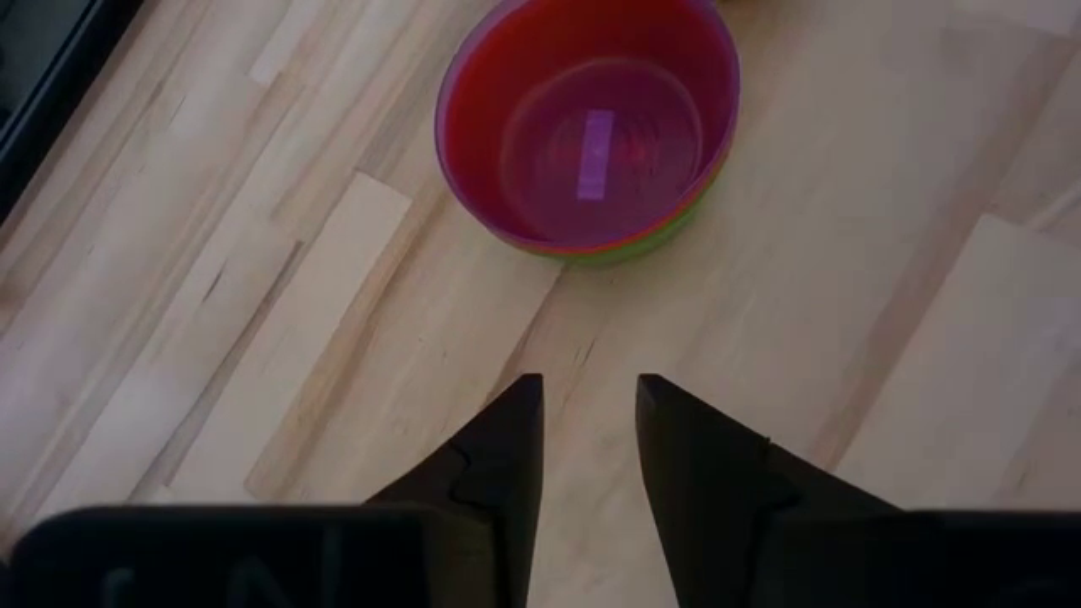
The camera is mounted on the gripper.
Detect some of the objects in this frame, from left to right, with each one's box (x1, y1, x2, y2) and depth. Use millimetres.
black plastic tray: [0, 0, 142, 223]; 385 mm
red plastic bowl: [436, 0, 740, 258]; 265 mm

